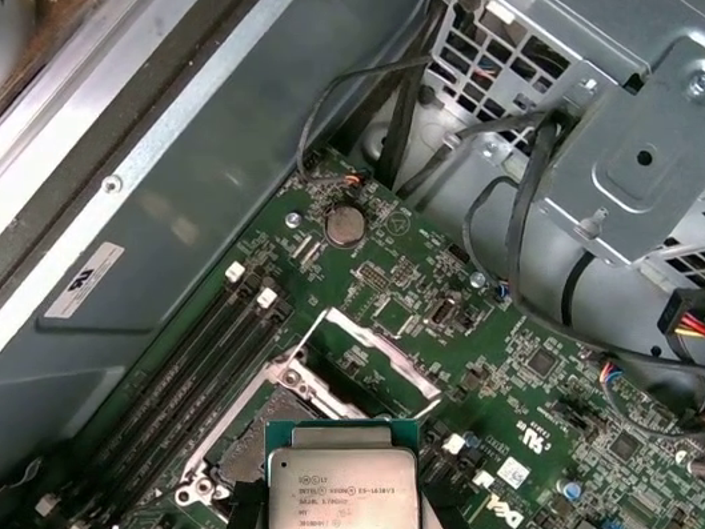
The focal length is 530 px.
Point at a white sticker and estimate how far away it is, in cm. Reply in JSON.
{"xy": [103, 260], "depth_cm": 16.9}
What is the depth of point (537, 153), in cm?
20.3
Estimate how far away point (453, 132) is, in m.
0.292
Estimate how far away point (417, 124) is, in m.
0.299
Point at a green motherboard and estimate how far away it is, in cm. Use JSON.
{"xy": [372, 301], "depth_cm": 27.4}
